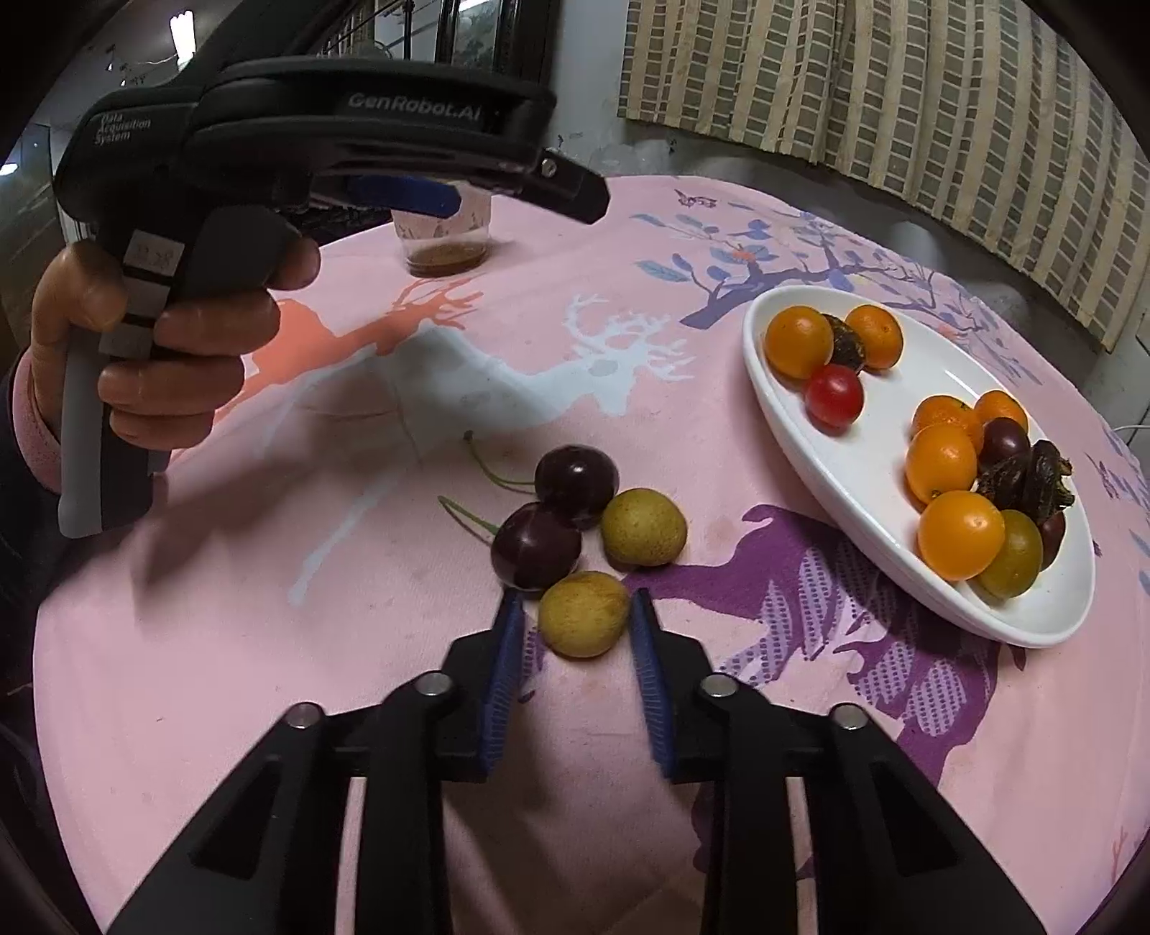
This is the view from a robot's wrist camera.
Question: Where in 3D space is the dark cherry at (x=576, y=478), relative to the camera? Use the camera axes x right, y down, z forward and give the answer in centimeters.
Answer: (0.0, -0.4, 14.0)

